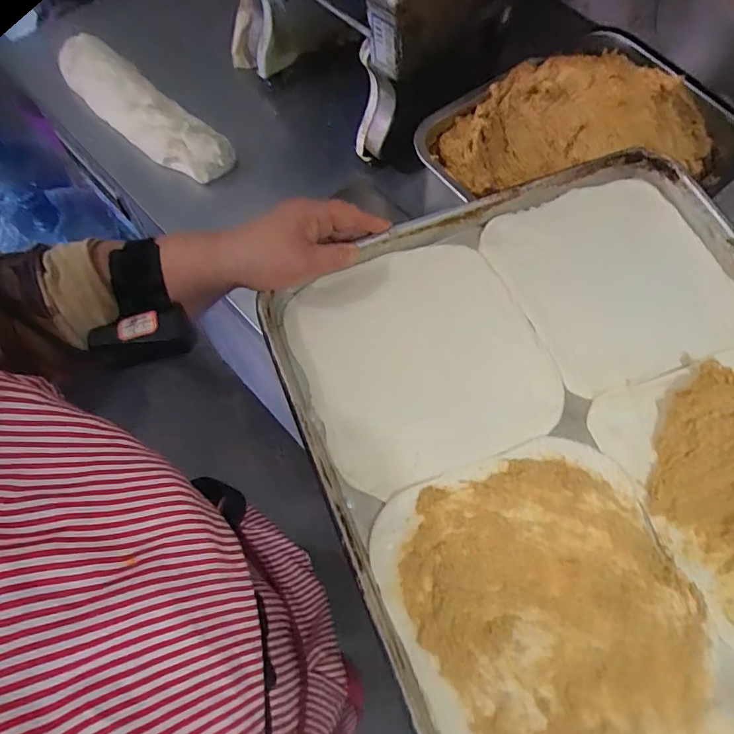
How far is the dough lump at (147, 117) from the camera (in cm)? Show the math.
Edge pixels: (60, 47), (223, 175)
Actual size ≈ 29.4 cm
Size in the image = √((223 − 60)² + (175 − 47)²) = 207 px
Focal length ≈ 510 px
Distance from the camera = focal length × actual size ÷ size in the image = 510 × 29.4 ÷ 207 = 72.4 cm
